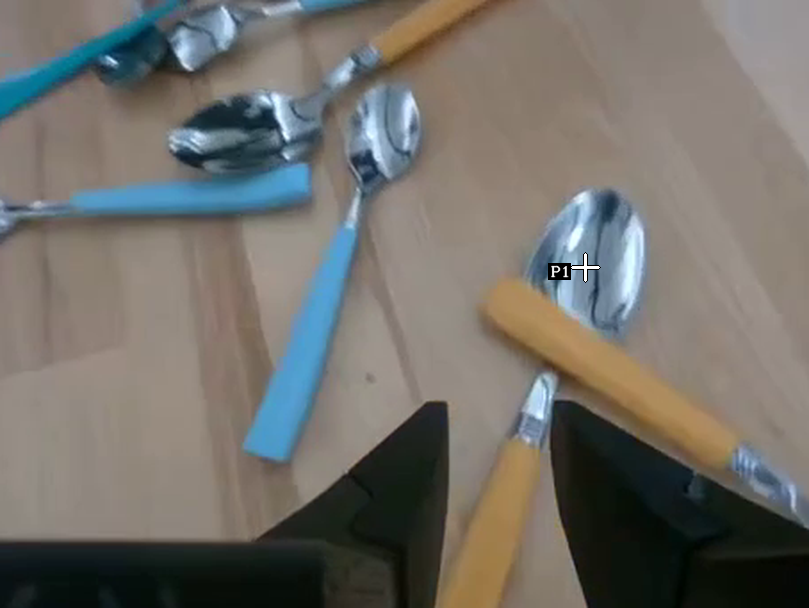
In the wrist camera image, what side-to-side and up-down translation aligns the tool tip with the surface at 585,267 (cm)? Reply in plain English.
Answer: Translate 3.8 centimetres to the right and 0.3 centimetres up.
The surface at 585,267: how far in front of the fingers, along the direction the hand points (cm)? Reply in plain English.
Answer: Estimated 10.0 centimetres.
